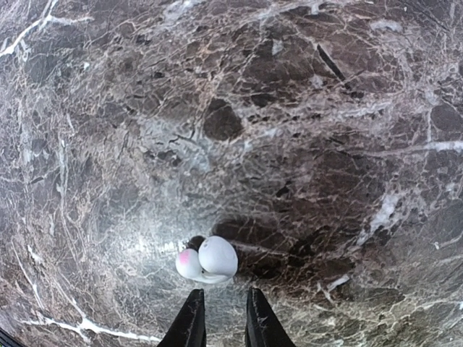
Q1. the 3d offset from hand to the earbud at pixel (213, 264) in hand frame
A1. 0.5cm left, 1.3cm up and 0.9cm forward

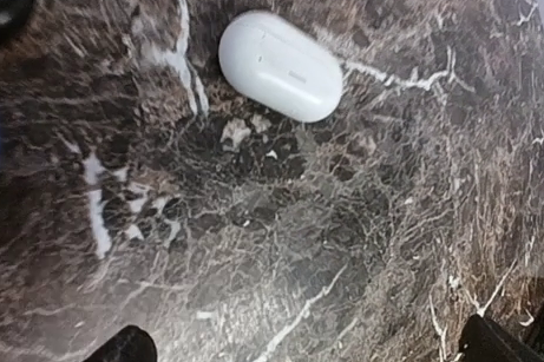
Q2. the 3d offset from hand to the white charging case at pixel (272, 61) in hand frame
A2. 1.5cm left, 4.6cm up and 10.6cm forward

